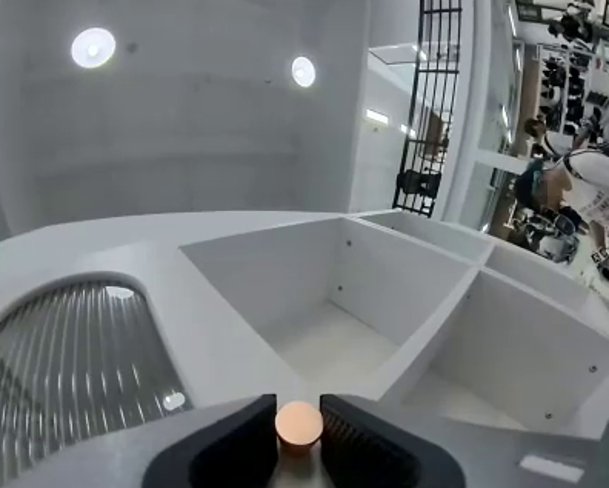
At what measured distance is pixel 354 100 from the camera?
199.11 inches

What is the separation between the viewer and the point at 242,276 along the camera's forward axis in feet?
1.368

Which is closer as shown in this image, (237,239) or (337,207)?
(237,239)

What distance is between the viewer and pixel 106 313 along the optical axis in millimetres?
160

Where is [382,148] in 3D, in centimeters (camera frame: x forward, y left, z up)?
(567.0, -193.5, 244.4)

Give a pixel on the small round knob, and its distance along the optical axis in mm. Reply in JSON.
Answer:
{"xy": [297, 424], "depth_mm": 84}

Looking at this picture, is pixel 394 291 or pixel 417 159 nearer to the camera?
pixel 394 291

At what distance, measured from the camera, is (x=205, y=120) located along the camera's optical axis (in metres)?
4.169

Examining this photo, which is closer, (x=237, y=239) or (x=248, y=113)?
(x=237, y=239)

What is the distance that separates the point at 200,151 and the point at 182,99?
1050 millimetres

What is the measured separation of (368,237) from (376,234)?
0.022 metres

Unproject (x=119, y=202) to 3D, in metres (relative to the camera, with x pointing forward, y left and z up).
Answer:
(3.611, 3.345, 0.875)

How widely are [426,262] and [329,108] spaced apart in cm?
572.9

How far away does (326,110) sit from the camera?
203.80 inches

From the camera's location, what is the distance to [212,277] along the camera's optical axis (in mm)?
372

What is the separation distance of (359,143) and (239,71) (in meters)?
3.037

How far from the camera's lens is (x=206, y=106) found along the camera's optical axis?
161.07 inches

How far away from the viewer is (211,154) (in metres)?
4.459
